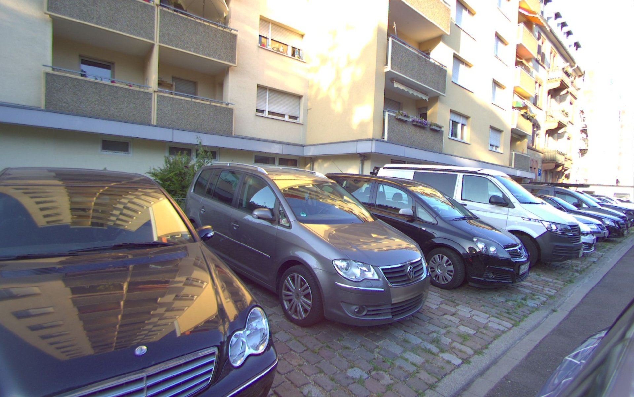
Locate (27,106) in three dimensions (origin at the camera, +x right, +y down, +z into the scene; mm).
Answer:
(-8130, -2420, 9354)

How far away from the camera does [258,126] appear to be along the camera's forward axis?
13846 millimetres

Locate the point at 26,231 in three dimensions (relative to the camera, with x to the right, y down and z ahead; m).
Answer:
(-2.60, 0.32, 2.97)

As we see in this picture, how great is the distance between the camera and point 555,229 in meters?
6.34

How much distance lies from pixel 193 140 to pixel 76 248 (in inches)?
326

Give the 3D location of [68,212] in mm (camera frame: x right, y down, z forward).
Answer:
(-2824, 198, 3787)

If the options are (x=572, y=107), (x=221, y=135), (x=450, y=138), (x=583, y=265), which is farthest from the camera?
(x=572, y=107)

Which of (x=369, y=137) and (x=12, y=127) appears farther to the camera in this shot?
(x=369, y=137)

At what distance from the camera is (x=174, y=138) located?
11178mm

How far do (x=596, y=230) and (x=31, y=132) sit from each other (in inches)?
622

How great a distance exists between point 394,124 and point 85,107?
412 inches

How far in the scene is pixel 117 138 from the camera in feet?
35.7

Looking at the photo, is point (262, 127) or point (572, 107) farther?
point (572, 107)

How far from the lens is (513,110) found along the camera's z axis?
22.2 metres

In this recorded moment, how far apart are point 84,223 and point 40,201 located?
0.86 meters

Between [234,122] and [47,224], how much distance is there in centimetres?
1055

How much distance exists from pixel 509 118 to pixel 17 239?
988 inches

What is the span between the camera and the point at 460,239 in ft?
16.1

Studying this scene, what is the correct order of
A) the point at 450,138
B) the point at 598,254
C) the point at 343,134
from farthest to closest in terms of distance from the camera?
the point at 450,138
the point at 343,134
the point at 598,254

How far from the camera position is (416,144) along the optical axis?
13802 mm

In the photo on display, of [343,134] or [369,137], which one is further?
[343,134]

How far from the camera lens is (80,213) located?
3886 millimetres

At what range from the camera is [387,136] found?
41.0ft
